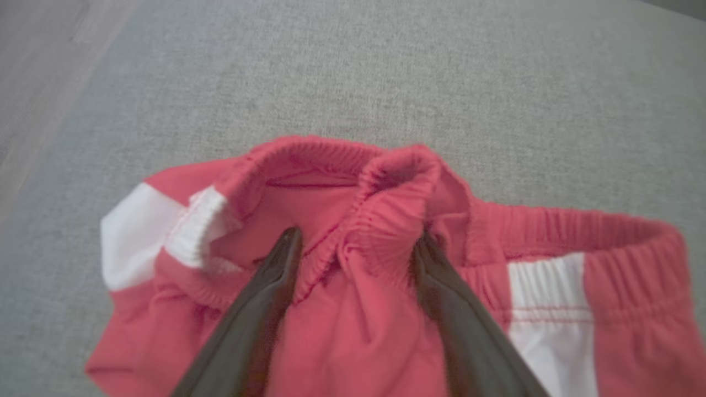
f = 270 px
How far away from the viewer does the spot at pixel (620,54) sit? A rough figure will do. The depth of the spot at pixel (620,54) is 14 centimeters.
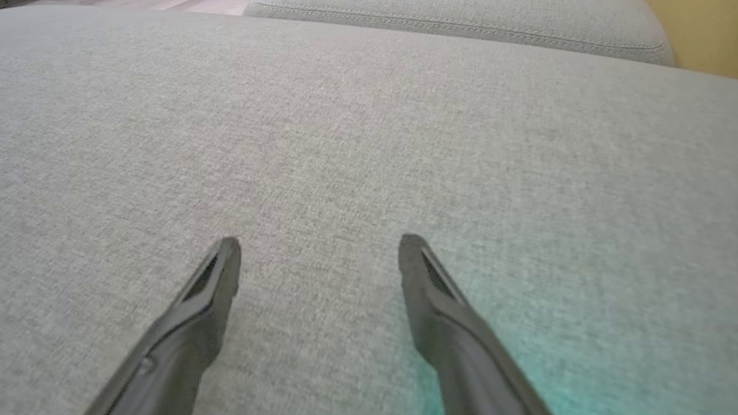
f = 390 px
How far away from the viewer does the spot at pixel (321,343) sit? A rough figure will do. The depth of the spot at pixel (321,343) is 10 centimeters.
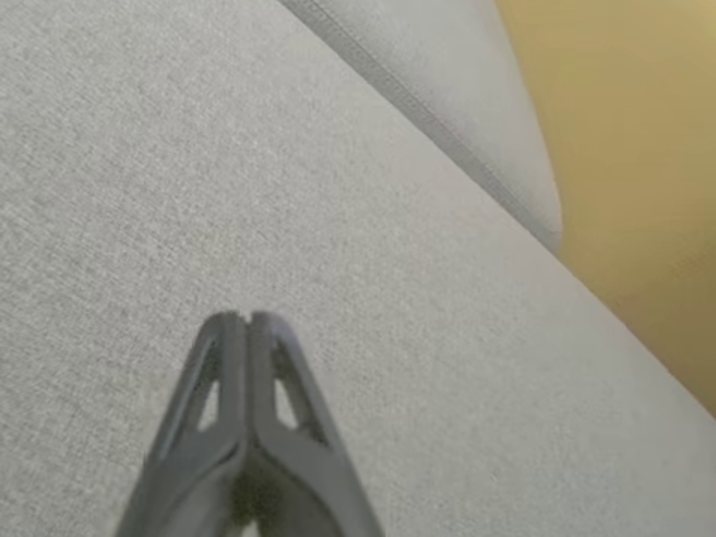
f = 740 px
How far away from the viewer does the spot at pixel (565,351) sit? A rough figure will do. The depth of the spot at pixel (565,351) is 48 centimeters.
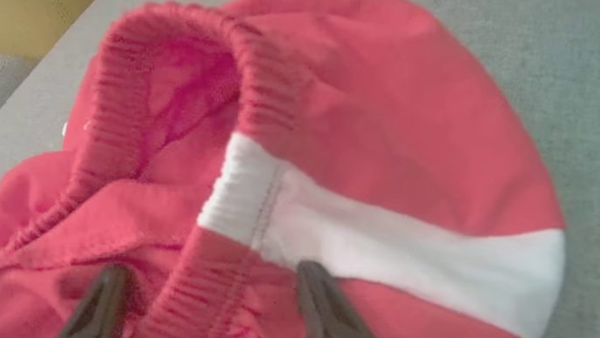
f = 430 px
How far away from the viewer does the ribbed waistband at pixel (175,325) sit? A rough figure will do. The depth of the ribbed waistband at pixel (175,325) is 9 centimeters.
